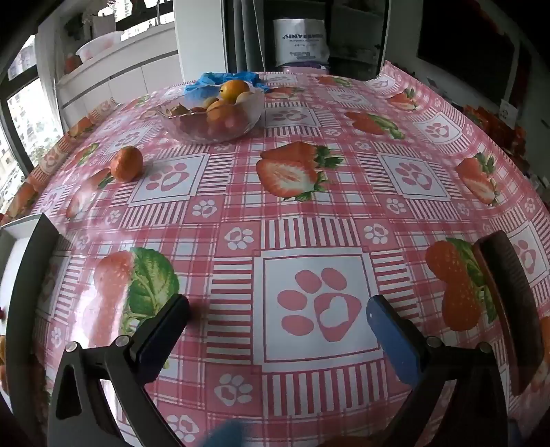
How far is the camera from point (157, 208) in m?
0.16

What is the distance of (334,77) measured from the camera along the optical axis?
0.43m

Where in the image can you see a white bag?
(301,40)

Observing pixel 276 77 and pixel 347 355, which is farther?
pixel 276 77

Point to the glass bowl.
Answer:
(210, 117)

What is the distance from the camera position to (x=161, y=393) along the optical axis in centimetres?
8.1

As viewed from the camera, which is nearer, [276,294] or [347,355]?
[347,355]

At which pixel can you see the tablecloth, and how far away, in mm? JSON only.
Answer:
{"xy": [296, 213], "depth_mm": 154}

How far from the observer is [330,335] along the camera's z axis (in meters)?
0.10

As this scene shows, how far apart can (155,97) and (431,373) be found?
641 mm

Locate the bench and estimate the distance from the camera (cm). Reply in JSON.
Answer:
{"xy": [344, 213], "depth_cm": 15.5}

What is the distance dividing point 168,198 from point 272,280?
11.8cm

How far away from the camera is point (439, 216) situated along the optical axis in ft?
0.51

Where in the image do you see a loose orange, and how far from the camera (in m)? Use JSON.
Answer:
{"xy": [126, 163], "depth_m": 0.168}

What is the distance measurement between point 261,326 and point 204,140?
0.639ft

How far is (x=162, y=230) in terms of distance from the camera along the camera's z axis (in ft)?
0.48

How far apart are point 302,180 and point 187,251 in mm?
109

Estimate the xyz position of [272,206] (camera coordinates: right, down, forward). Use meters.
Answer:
(-0.004, -0.022, 0.159)

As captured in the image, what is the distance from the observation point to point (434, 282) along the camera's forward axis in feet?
0.39

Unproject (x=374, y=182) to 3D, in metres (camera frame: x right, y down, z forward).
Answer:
(0.090, -0.049, 0.179)

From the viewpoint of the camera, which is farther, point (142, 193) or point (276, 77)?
point (276, 77)

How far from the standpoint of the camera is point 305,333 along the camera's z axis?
10.5cm
